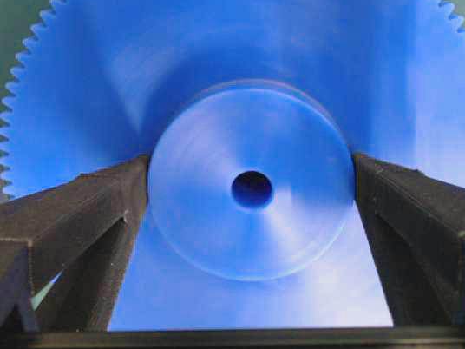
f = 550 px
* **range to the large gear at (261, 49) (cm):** 15.9
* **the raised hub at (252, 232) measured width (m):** 0.060
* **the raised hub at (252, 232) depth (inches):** 6.5
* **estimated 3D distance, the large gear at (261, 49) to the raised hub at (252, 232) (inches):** 2.1
